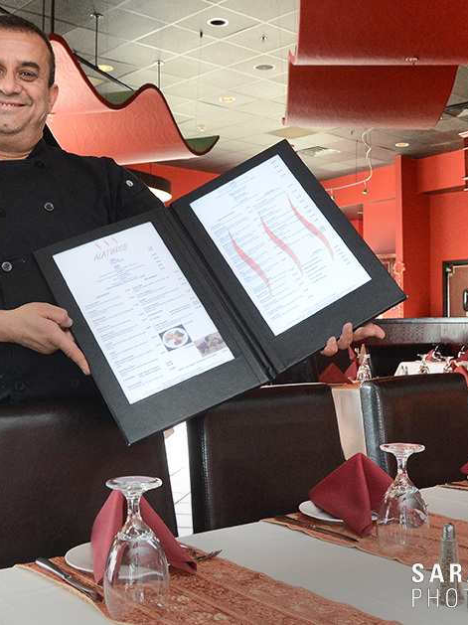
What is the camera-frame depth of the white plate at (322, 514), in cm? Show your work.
Edges: (304, 501), (340, 523)
Actual span across the view: about 8.2 cm
Apparent span = sqrt((340 - 304)^2 + (523 - 501)^2) = 42 px
Focal length: about 690 px
Distance = focal length * actual span / apparent span = 690 * 8.2 / 42 = 134.7 cm
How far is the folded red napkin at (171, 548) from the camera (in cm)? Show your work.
Edges: (93, 564), (196, 564)
Actual span across the view: about 15.0 cm
Apparent span = 196 - 93 = 103 px
Distance = focal length * actual span / apparent span = 690 * 15.0 / 103 = 100.5 cm
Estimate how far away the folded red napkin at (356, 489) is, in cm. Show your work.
Edges: (312, 488), (371, 529)
Actual span across the view: about 13.6 cm
Apparent span = sqrt((371 - 312)^2 + (529 - 488)^2) = 72 px
Distance = focal length * actual span / apparent span = 690 * 13.6 / 72 = 130.3 cm
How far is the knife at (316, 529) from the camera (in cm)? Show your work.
Edges: (275, 516), (358, 540)
Actual span across the view: about 15.7 cm
Apparent span = sqrt((358 - 275)^2 + (540 - 516)^2) = 86 px
Distance = focal length * actual span / apparent span = 690 * 15.7 / 86 = 126.0 cm
